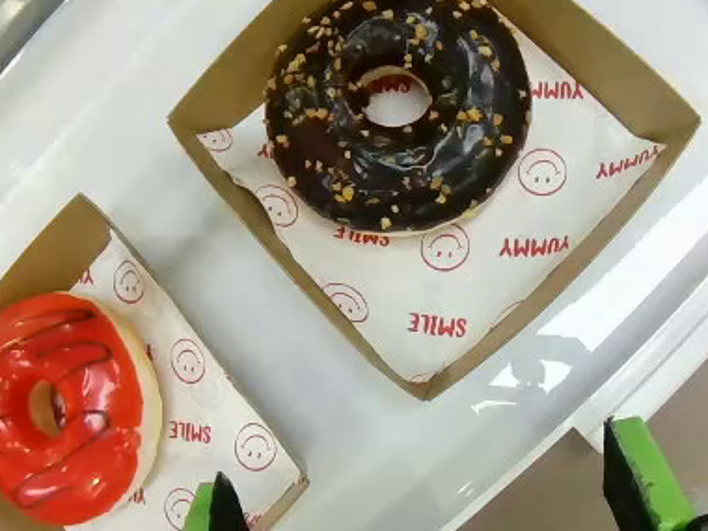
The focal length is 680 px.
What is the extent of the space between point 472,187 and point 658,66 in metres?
0.092

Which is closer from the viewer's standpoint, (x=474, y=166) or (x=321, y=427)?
(x=474, y=166)

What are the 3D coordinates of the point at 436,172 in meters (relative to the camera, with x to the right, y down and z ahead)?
(0.027, -0.030, 0.216)

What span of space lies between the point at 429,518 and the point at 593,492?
0.061 meters

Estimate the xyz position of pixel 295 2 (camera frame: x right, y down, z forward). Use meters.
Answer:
(-0.022, -0.096, 0.235)

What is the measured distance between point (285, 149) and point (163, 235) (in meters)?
0.074

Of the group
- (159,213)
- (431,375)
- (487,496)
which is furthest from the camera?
(159,213)

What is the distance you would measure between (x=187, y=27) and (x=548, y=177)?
0.167 metres

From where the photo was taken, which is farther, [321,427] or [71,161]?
[71,161]

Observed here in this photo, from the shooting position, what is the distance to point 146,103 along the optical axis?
27.8cm

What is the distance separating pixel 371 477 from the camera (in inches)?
9.41

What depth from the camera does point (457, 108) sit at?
216mm

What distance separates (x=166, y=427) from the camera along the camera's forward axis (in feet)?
0.838

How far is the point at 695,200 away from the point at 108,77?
25.0 cm

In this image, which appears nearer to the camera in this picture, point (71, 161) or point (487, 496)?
point (487, 496)

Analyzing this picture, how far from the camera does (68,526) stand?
264 mm

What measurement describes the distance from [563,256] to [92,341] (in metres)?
0.174

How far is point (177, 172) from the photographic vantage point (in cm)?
27.1

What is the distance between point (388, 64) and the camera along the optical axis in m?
0.227

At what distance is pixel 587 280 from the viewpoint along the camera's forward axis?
9.03 inches

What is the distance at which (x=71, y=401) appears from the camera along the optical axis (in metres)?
0.237

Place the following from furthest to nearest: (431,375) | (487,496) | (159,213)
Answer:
(159,213) → (431,375) → (487,496)

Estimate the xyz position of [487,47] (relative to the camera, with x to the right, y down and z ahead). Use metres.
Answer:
(0.045, -0.073, 0.217)
